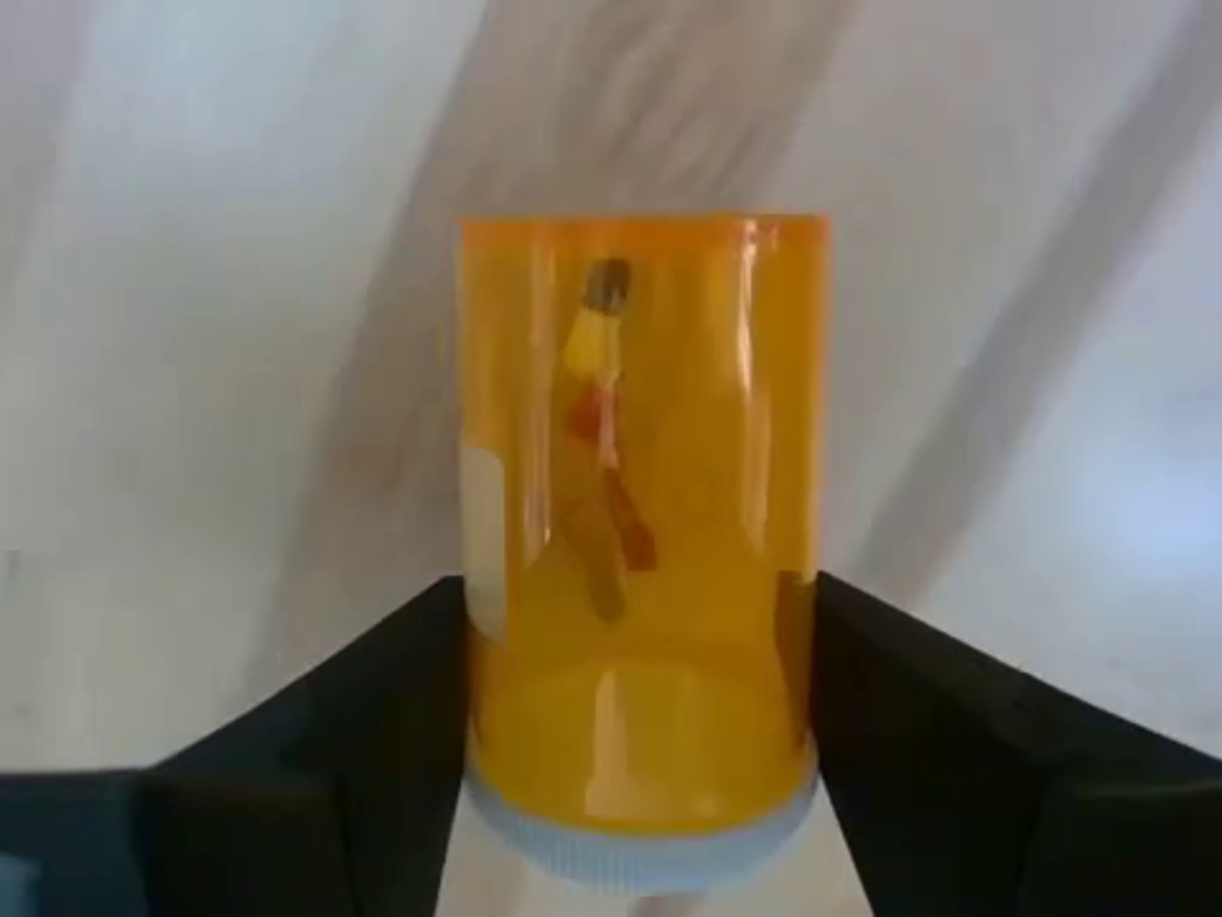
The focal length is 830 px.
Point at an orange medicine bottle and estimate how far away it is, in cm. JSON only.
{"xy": [642, 322], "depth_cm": 7.8}
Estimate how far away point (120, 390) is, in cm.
11.7
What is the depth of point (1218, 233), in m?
0.126
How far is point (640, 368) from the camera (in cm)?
7.9
